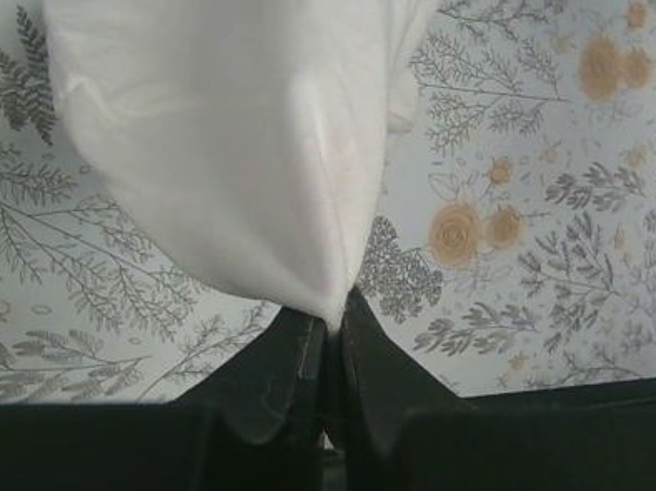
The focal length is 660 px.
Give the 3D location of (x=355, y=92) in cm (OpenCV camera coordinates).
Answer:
(0.6, -3.6, 15.2)

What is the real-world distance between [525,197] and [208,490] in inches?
17.01

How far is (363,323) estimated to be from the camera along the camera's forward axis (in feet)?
0.375

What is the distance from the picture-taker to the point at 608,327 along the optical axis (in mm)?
501

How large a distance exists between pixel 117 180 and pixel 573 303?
0.397 meters

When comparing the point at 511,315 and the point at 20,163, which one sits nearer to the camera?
the point at 20,163

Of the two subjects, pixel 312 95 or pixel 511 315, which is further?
pixel 511 315

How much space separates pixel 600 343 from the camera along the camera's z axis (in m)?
0.499

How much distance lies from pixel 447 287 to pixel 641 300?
0.200 m

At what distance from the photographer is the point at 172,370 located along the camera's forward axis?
0.340 m

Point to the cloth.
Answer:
(258, 95)

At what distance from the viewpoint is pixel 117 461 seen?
3.3 centimetres

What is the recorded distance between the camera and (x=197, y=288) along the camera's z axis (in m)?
0.341

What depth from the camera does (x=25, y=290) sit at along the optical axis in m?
0.302

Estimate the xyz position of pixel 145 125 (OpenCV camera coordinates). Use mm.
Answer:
(-48, -32, 171)

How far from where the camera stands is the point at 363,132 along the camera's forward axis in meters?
0.148

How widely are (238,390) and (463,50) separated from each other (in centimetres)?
35.9

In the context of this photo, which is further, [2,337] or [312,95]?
[2,337]
